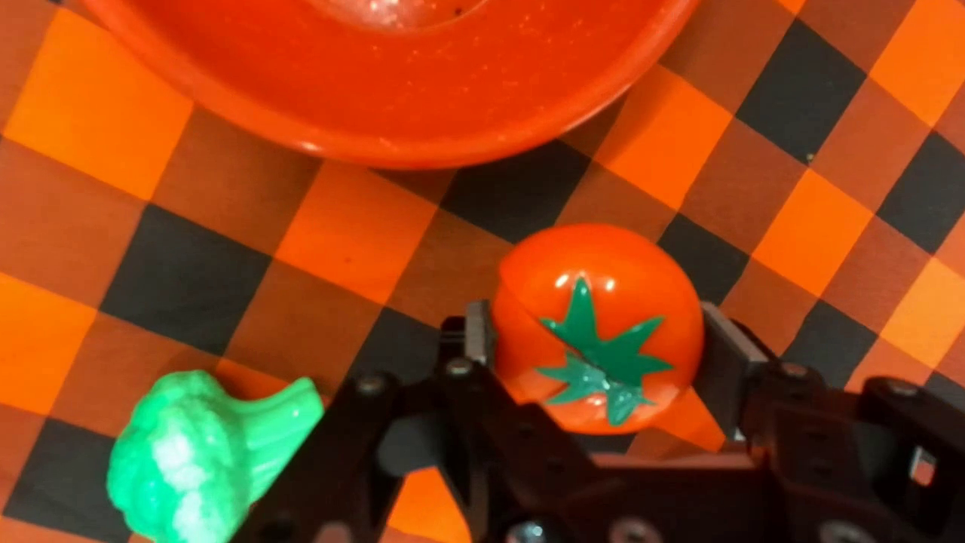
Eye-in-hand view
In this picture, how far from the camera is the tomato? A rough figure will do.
15cm

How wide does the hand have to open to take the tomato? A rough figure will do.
6cm

